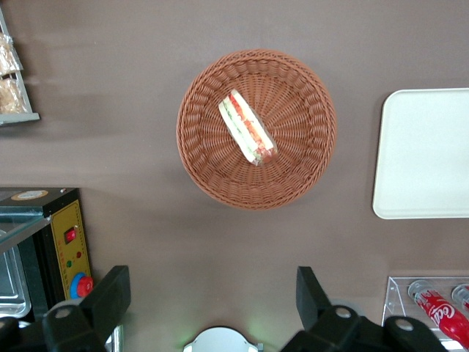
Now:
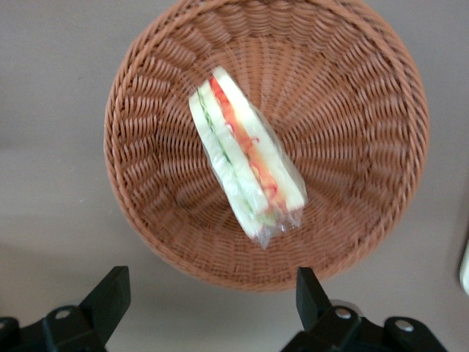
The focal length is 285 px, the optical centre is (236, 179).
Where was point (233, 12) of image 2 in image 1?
[240, 64]
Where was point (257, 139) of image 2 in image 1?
[252, 121]
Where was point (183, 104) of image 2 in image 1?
[214, 108]
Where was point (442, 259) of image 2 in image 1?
[361, 195]
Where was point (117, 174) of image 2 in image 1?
[182, 142]
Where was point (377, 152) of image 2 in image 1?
[315, 132]
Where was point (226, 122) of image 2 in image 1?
[238, 115]
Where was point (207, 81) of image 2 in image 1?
[227, 96]
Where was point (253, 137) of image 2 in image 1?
[251, 120]
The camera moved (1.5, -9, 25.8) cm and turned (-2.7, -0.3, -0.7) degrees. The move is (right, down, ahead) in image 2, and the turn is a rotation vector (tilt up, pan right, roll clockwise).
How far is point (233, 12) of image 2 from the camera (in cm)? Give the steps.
Same point in image 1: (240, 64)
Lens distortion: small
With the camera's turn undone = (240, 64) rotated by (2.7, 0.3, 0.7) degrees = (243, 48)
Shift in y = 48 - 12 = 36 px
Pixels from centre = 48 - 179 = -131 px
Depth = (focal length * move down - pixels from centre * move ahead) / shift = (285 * (-9) - (-131) * 25.8) / 36 = (-2565 - (-3379.8)) / 36 = 814.8 / 36 = 22.6 cm
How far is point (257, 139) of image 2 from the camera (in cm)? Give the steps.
Same point in image 1: (252, 121)
Lens distortion: small
With the camera's turn undone = (252, 121) rotated by (2.7, 0.3, 0.7) degrees = (254, 107)
Shift in y = 107 - 139 = -32 px
Pixels from centre = 107 - 179 = -72 px
Depth = (focal length * move down - pixels from centre * move ahead) / shift = (285 * (-9) - (-72) * 25.8) / (-32) = (-2565 - (-1857.6)) / (-32) = -707.4 / (-32) = 22.1 cm
